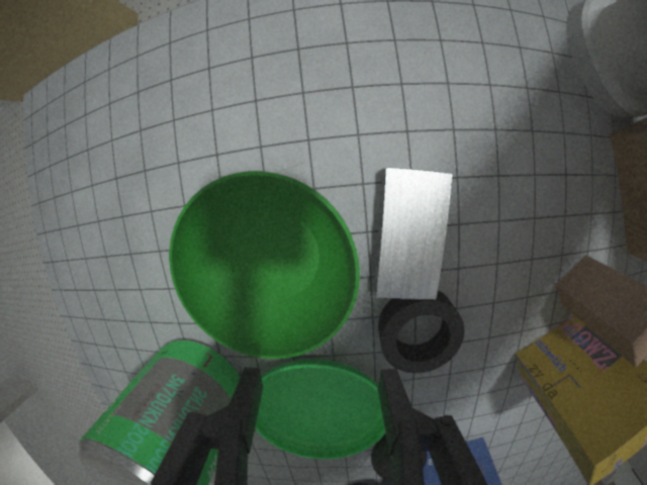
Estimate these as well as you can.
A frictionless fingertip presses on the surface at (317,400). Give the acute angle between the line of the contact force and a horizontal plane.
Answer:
90°
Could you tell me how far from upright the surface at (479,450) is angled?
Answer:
0°
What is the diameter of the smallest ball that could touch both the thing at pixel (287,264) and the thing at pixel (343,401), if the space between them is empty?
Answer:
0.021 m
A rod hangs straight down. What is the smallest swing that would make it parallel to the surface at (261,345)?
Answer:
16°
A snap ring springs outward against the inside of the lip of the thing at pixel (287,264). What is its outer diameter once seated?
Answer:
0.093 m
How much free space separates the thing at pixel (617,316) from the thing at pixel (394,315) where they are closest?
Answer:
0.077 m
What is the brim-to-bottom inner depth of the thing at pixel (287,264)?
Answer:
0.031 m
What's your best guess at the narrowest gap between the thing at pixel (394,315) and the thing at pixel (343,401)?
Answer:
0.019 m
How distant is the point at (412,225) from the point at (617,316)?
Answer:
0.129 m
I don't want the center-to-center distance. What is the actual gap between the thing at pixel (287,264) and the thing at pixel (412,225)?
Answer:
0.014 m
